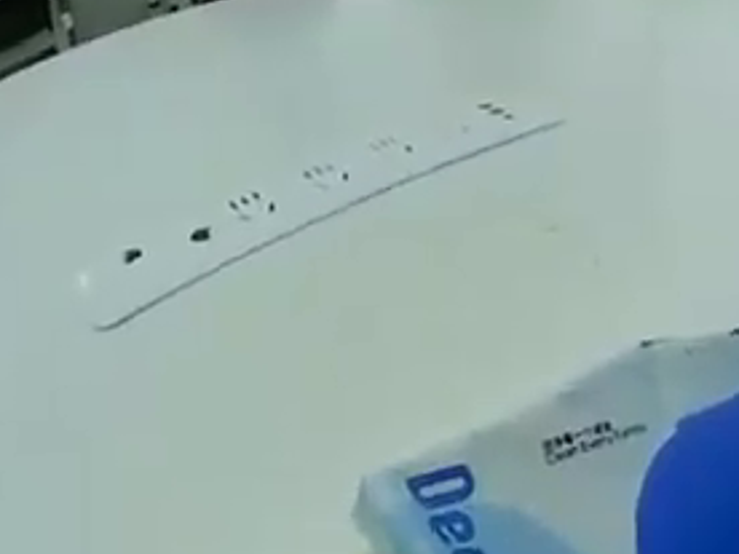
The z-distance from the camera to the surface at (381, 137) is 0.327 m.
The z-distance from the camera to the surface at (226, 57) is 0.486 m.
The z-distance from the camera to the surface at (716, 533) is 0.107 m.
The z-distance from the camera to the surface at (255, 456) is 0.169 m.
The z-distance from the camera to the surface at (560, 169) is 0.291 m.
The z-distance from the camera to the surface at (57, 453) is 0.174 m.
